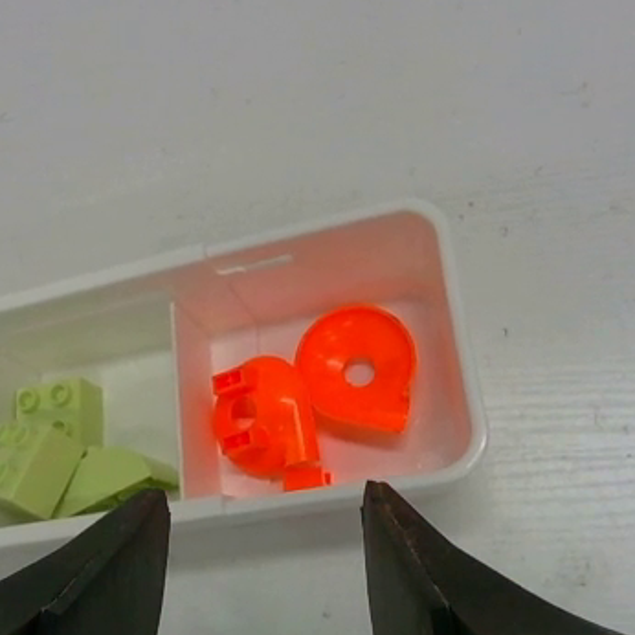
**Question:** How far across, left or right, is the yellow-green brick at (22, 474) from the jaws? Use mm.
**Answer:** 92 mm to the left.

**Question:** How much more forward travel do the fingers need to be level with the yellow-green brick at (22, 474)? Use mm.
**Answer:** 70 mm.

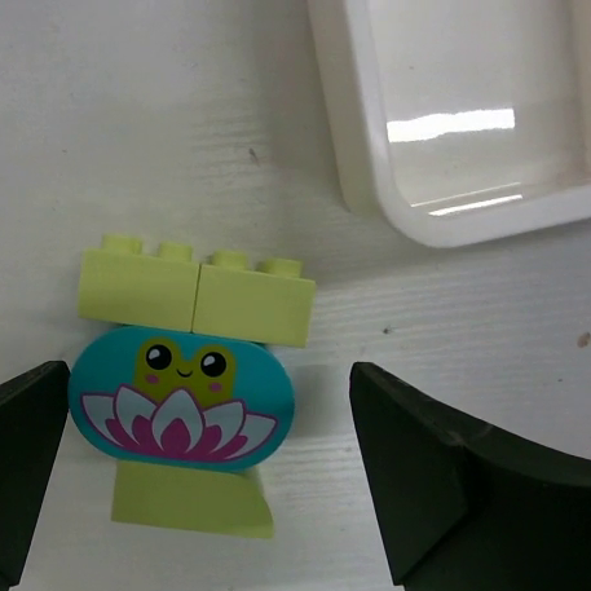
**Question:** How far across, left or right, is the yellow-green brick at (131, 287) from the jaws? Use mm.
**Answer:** 22 mm to the left.

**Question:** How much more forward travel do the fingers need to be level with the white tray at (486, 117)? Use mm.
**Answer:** 70 mm.

